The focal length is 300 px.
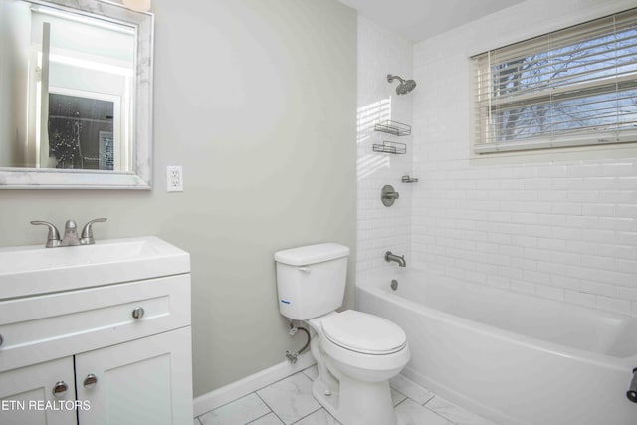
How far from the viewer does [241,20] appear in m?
1.67

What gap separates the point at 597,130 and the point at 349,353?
1989mm

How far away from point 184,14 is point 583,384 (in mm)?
2528

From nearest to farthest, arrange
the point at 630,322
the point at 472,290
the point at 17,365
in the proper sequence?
the point at 17,365
the point at 630,322
the point at 472,290

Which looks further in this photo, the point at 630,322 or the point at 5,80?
the point at 630,322

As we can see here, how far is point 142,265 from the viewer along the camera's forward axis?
3.28 ft

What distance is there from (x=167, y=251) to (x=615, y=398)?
1.91m

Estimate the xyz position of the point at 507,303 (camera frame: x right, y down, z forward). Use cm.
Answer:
(134, 64, 213)

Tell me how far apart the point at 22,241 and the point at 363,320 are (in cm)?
158

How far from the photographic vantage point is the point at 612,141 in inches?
69.6

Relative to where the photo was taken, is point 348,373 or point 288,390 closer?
point 348,373

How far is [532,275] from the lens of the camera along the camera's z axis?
2.09 metres

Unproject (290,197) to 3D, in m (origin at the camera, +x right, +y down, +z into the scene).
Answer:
(-0.18, -0.10, 1.92)

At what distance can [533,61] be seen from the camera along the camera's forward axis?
2.10 metres

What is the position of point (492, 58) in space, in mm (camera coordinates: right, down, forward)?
(1331, -1182, 2295)

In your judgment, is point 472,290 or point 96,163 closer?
point 96,163

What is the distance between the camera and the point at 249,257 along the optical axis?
176 centimetres

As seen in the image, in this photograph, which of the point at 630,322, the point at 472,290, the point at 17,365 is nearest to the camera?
the point at 17,365

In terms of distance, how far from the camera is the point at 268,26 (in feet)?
5.82

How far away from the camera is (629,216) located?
1.73 metres

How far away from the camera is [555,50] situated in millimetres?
2008

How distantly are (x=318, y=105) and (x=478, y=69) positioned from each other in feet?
4.50

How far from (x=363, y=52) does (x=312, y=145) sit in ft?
3.11
